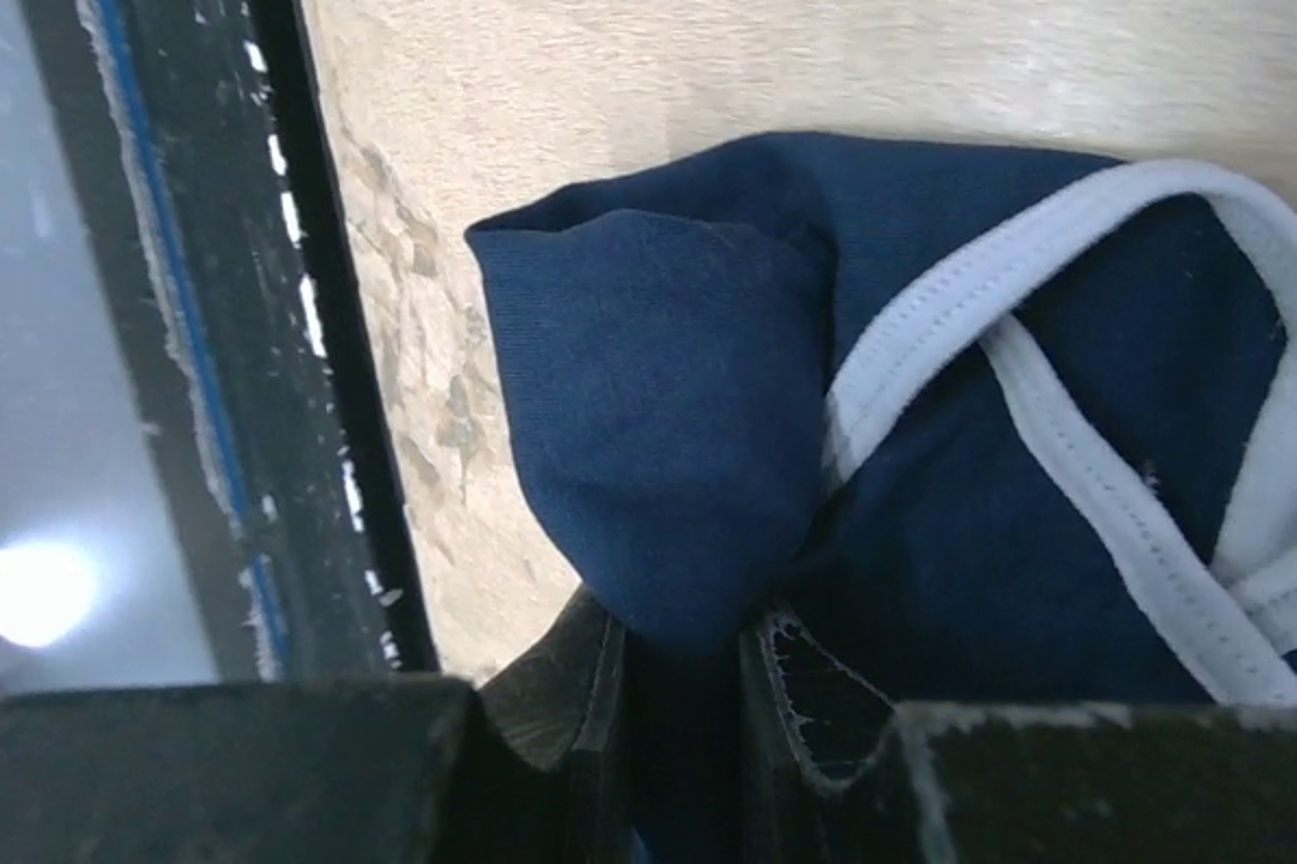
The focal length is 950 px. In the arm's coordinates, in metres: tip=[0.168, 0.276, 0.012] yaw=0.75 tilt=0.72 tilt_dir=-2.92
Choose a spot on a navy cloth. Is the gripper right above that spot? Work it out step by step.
Navy cloth: at (690, 281)
Spot straight below the gripper: (728, 555)
Gap right in the image ≈ 0.010 m, after correcting for the viewing angle (in raw pixels, the point is left of the landing spot)
Gap up in the image ≈ 0.055 m
Image right, in the arm's axes = (cos(yaw), sin(yaw)) = (cos(0.75), sin(0.75)) = (0.732, 0.682)
Image up, in the arm's axes = (-sin(yaw), cos(yaw)) = (-0.682, 0.732)
Move = gap right × image right + gap up × image up = 0.010 × (0.732, 0.682) + 0.055 × (-0.682, 0.732) = (-0.030, 0.047) m
New position = tip + move = (0.168, 0.276) + (-0.030, 0.047) = (0.138, 0.323) m
Distance to move = √((-0.030)² + 0.047²) = 0.056 m
Lined up (within 0.02 m)? 0.056 ≥ 0.02, so no
